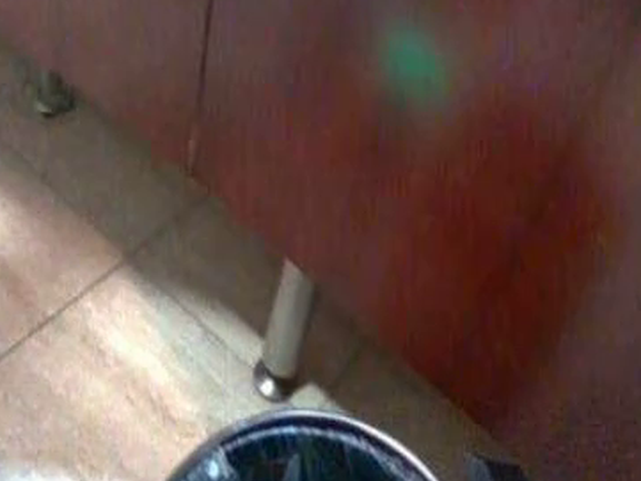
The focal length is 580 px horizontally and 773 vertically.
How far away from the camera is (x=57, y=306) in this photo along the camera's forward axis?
72.7 cm

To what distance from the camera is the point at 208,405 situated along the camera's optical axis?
0.704m

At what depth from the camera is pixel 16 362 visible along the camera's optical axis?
66.8cm

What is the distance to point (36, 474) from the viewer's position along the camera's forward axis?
60.1 cm

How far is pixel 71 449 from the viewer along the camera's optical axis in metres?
0.626

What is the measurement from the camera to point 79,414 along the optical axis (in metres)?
0.652

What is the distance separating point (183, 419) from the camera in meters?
0.683

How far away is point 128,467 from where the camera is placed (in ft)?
2.075

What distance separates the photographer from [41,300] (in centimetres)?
72.5

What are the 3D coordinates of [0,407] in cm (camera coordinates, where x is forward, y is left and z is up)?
(63.3, 34.2, -13.5)

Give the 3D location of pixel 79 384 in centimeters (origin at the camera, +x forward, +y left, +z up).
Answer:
(67.3, 27.6, -12.4)
